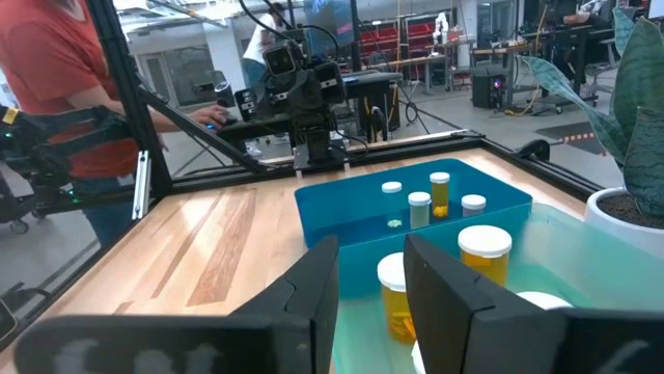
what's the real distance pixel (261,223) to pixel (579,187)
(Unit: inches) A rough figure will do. 19 inches
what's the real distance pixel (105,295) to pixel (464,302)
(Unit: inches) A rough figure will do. 20 inches
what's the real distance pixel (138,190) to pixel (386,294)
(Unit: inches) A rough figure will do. 24 inches
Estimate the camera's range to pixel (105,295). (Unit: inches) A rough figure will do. 17 inches
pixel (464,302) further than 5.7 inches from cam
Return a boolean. false
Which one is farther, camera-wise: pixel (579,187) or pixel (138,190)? pixel (138,190)
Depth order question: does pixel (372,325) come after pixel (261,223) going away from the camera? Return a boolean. false
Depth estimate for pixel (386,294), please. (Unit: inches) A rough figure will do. 11 inches
